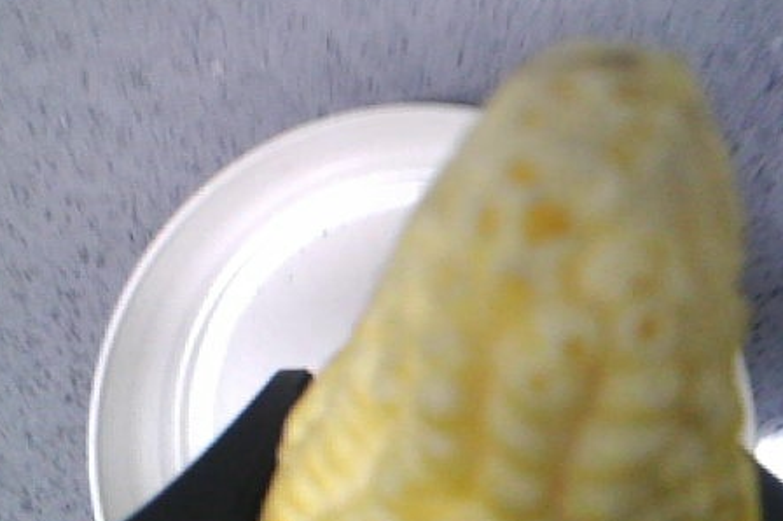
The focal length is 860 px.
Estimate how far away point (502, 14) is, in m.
0.302
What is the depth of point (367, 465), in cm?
7.4
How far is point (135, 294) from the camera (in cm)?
27.6
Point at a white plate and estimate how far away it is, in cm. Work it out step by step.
Position in the image: (252, 287)
Edges: (88, 450), (434, 104)
Size in pixels = sqrt((434 - 88)^2 + (450 - 104)^2) = 489 px
True size: about 15.2 cm
Distance = focal length * true size / size in pixels = 860 * 15.2 / 489 = 26.7 cm
